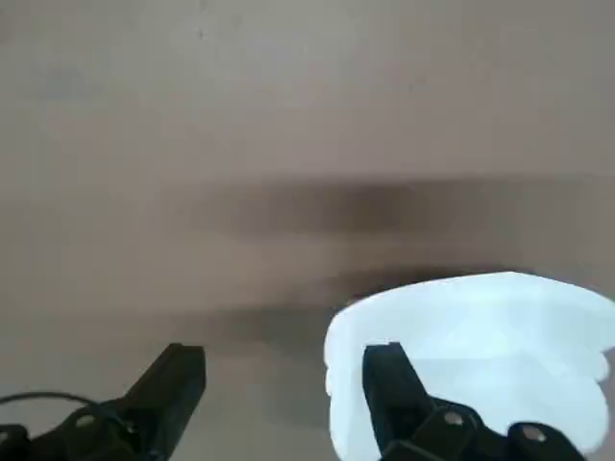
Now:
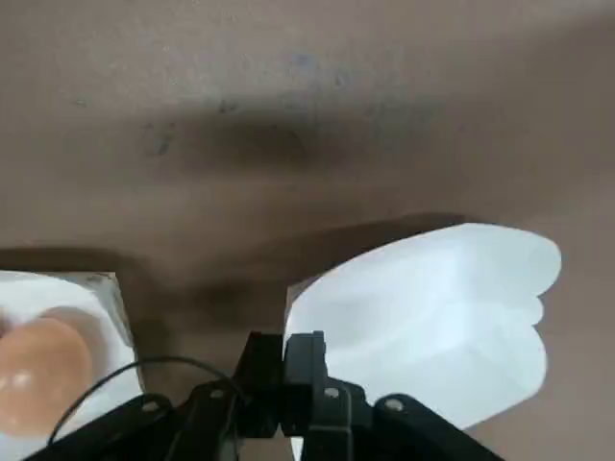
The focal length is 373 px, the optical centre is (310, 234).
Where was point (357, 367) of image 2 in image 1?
out of view
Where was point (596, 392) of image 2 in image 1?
[488, 138]
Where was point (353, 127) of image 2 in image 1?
out of view
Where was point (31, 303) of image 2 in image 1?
out of view
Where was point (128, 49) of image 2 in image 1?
out of view
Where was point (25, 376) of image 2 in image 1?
out of view
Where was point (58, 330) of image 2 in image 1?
out of view
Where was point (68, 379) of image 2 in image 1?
out of view
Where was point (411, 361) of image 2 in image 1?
out of view
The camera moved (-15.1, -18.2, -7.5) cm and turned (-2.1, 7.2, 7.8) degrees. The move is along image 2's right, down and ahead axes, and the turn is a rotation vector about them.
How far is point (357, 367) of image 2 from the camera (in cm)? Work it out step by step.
In image 1: out of view, so can't triangulate
Depth ≈ 21.4 cm
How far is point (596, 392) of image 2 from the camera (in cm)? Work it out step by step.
In image 1: (488, 138)
Lens distortion: small
Without the rotation = (488, 138) rotated by (2.1, -7.2, -7.8) degrees = (420, 109)
Disparity in y = 109 − 392 = -283 px
Pixels from centre = 109 − 234 = -125 px
Depth = (focal length × move down − pixels from centre × move ahead) / disparity = (373 × (-18.2) − (-125) × (-7.5)) / (-283) = (-6788.6 − 937.5) / (-283) = -7726.1 / (-283) = 27.3 cm
